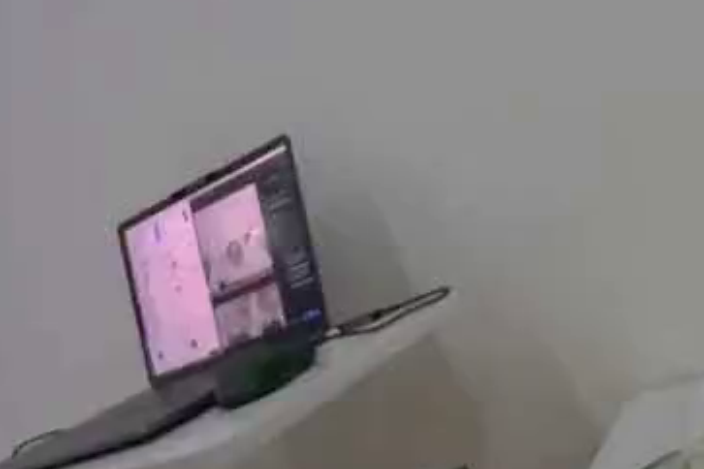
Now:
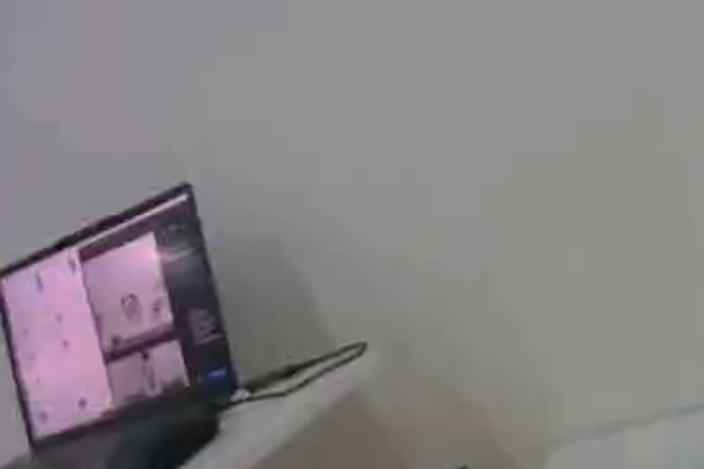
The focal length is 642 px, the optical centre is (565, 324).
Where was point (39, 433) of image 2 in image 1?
[157, 371]
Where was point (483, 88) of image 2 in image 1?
[564, 33]
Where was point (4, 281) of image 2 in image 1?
[128, 233]
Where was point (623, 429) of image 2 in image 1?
[699, 378]
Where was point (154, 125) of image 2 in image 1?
[254, 84]
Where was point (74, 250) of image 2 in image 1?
[186, 202]
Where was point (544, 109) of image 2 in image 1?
[624, 52]
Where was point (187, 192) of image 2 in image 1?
[285, 144]
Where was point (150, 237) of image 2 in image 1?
[252, 188]
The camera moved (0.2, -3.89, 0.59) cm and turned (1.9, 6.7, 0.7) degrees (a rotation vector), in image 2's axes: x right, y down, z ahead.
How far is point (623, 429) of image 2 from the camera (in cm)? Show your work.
Match in image 1: (699, 378)
Lens distortion: small
Without the rotation = (699, 378) rotated by (-1.9, -6.7, -0.7) degrees = (623, 397)
Disparity in y = 397 − 429 = -32 px
Pixels from centre = 397 − 324 = 73 px
Depth = (focal length × move down − pixels from centre × move ahead) / disparity = (642 × (-3.89) − 73 × 0.59) / (-32) = (-2497.38 − 43.07) / (-32) = -2540.45 / (-32) = 79.4 cm
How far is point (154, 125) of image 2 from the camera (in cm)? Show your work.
Match in image 1: (254, 84)
Lens distortion: small
Without the rotation = (254, 84) rotated by (-1.9, -6.7, -0.7) degrees = (157, 97)
Disparity in y = 97 − 125 = -28 px
Pixels from centre = 97 − 324 = -227 px
Depth = (focal length × move down − pixels from centre × move ahead) / disparity = (642 × (-3.89) − (-227) × 0.59) / (-28) = (-2497.38 − (-133.93)) / (-28) = -2363.45 / (-28) = 84.4 cm
